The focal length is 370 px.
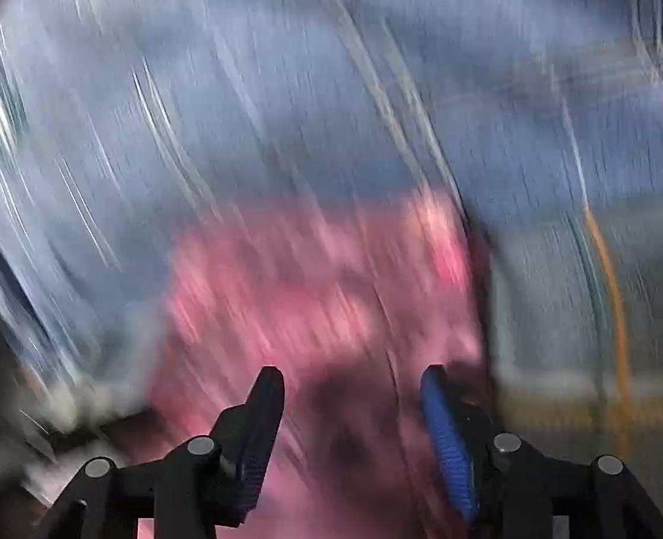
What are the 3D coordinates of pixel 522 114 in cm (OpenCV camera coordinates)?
(9.0, -7.4, 14.6)

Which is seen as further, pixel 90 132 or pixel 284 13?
pixel 90 132

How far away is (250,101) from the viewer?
189 millimetres

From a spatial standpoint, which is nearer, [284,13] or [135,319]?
[284,13]

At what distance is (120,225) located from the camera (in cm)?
29.1

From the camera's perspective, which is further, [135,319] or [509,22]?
[135,319]

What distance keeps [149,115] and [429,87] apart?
0.605 feet

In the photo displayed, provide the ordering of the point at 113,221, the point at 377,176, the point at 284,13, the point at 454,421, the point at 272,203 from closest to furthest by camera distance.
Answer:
the point at 454,421 → the point at 284,13 → the point at 377,176 → the point at 272,203 → the point at 113,221

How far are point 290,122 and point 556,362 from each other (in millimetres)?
178

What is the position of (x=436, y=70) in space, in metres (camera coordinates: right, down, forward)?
(0.048, -0.093, 0.148)

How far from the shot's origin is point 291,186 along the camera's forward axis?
0.715 feet

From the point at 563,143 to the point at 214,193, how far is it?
0.21 metres

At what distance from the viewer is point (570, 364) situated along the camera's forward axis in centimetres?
12.3

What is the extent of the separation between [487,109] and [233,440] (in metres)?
0.17

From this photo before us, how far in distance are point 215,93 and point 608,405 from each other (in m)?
0.25

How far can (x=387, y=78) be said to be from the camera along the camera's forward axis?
159 millimetres

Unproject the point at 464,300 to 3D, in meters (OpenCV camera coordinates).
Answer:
(0.059, 0.014, 0.153)

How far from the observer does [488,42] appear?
0.13 m

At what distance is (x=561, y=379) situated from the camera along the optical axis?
121 millimetres

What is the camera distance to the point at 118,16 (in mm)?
170

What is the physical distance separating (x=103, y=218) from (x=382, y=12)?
11.46 inches

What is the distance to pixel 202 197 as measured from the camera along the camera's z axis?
0.803 feet

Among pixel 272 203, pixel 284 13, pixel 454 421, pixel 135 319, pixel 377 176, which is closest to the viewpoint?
pixel 454 421
